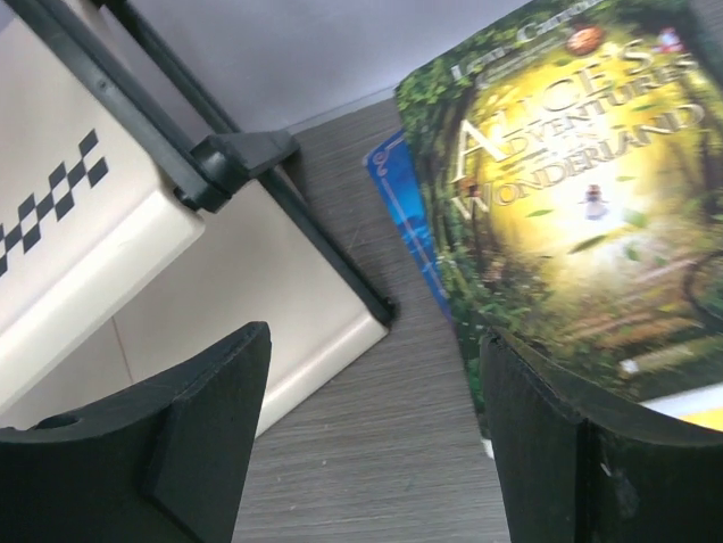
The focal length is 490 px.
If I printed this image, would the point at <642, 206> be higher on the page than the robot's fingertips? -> yes
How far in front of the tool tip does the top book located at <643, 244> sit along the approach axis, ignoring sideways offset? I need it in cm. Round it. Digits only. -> 6
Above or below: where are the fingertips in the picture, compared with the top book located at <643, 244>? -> below
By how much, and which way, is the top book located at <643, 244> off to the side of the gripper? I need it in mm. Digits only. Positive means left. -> -113
